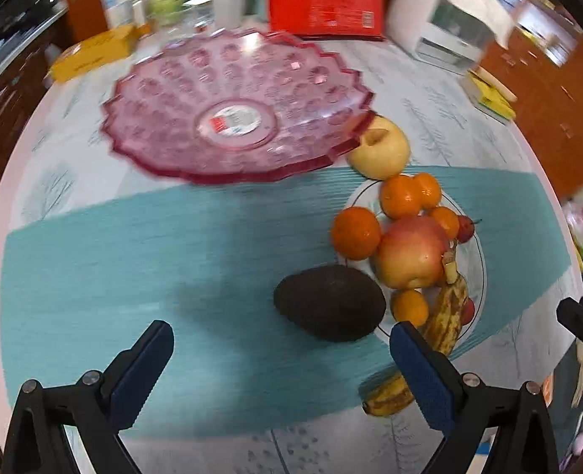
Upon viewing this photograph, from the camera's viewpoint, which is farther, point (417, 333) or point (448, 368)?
point (417, 333)

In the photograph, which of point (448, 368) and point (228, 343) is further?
point (228, 343)

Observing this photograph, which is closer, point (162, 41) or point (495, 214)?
point (495, 214)

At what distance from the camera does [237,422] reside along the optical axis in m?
0.16

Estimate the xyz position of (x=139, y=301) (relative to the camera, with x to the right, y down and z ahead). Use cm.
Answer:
(-12.9, 5.4, 18.8)

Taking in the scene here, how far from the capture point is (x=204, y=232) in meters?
0.22

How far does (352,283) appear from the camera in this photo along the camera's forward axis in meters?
0.17

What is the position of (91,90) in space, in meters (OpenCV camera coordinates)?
(-0.333, -0.257, 0.286)

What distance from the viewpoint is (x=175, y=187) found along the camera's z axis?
233 mm

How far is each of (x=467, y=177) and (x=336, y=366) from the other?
1.044 feet

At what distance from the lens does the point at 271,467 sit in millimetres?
149

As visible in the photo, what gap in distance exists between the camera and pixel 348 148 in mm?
186

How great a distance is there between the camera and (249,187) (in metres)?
0.24

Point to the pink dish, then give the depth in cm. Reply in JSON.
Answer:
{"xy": [179, 104], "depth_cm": 26.6}

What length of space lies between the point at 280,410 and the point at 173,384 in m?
0.09

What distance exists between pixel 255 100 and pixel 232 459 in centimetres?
37.9

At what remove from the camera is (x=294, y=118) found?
261 millimetres

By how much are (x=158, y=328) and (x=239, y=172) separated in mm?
113

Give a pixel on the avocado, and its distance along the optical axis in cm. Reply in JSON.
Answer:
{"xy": [331, 304], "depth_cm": 16.3}
